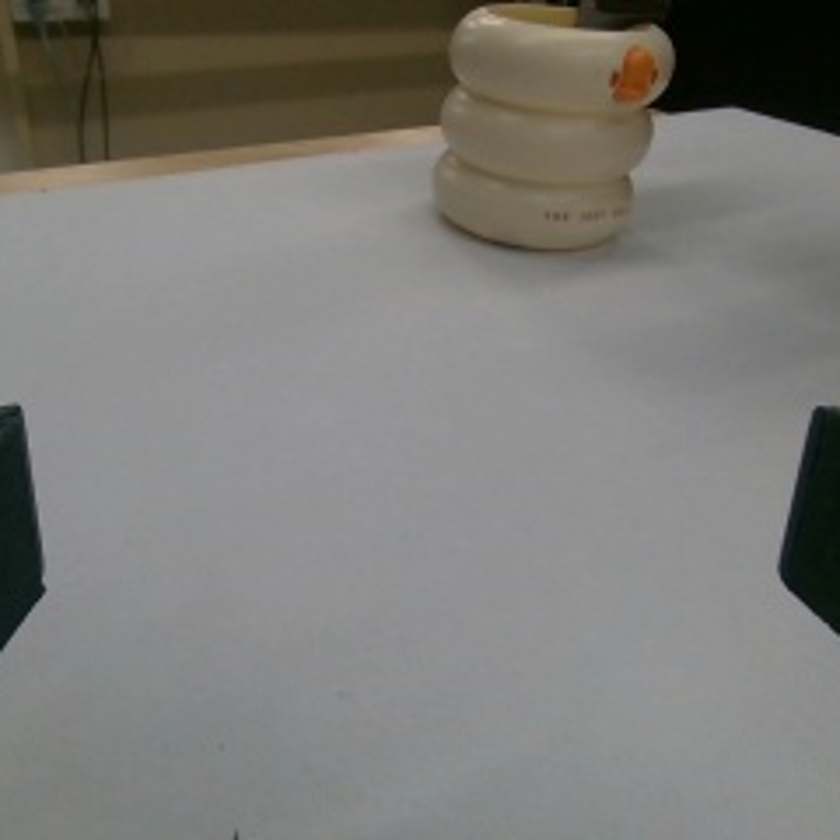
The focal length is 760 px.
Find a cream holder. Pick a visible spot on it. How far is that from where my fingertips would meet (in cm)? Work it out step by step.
Where the fingertips would meet: at (397, 434), depth ≈ 11.2 cm
Cream holder: at (547, 124), depth ≈ 33.9 cm
Forward = object depth - fingertip depth = 33.9 - 11.2 = 22.7 cm
Right of the fingertips ≈ 8.8 cm
Down from the fingertips ≈ -13.5 cm
Total distance = √(forward² + right² + down²) = √(22.7² + 8.8² + (-13.5)²) = 27.8 cm
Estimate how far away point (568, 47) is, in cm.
32.0
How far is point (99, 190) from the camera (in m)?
0.41
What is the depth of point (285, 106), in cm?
161.4
